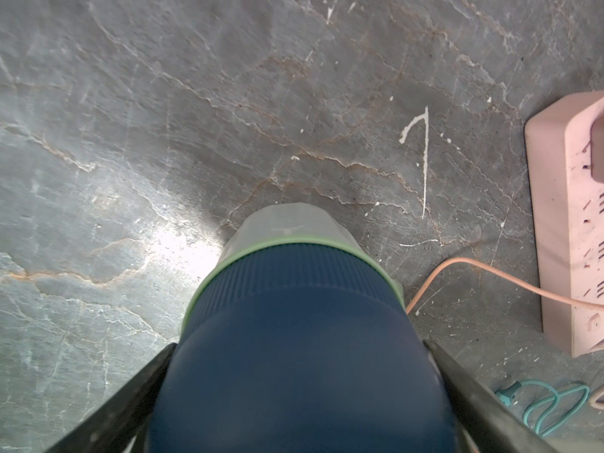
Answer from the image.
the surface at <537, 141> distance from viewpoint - 16.9 cm
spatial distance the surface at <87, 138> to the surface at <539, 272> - 34.1 cm
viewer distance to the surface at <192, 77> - 11.9 cm
